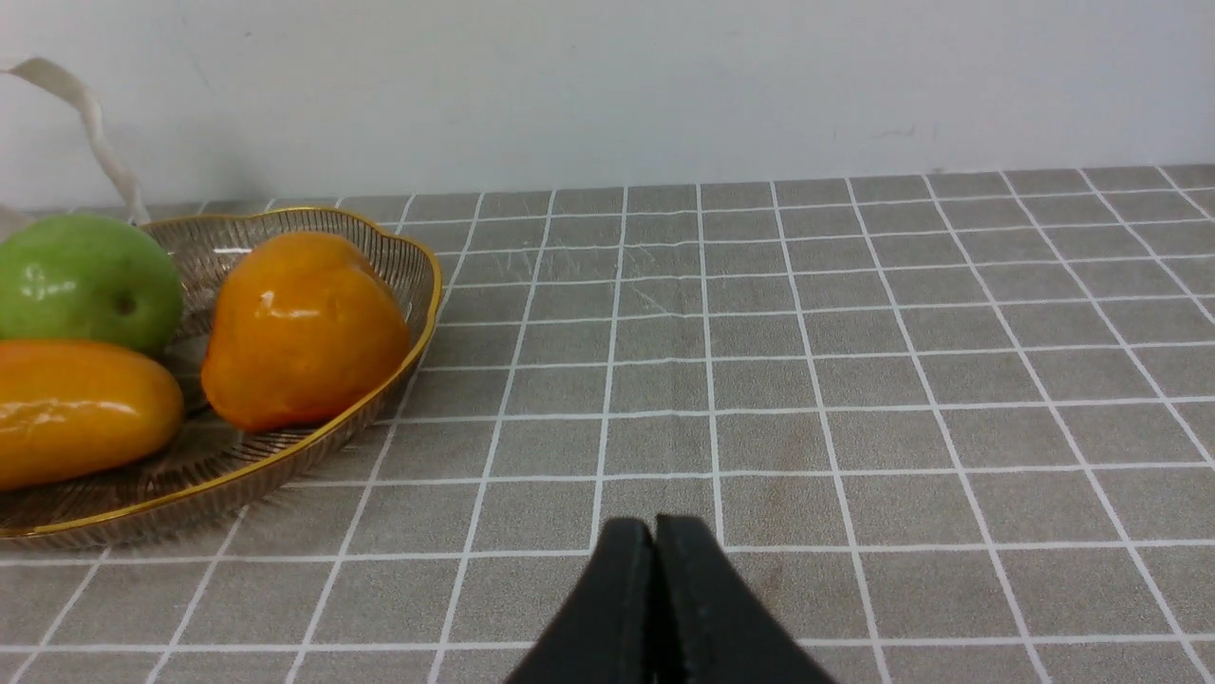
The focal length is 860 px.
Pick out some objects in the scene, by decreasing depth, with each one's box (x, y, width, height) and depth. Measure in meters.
1. white ribbon: [0, 57, 150, 184]; 0.486 m
2. green apple: [0, 213, 183, 142]; 0.380 m
3. orange fruit: [201, 232, 210, 200]; 0.342 m
4. orange fruit: [0, 339, 184, 152]; 0.332 m

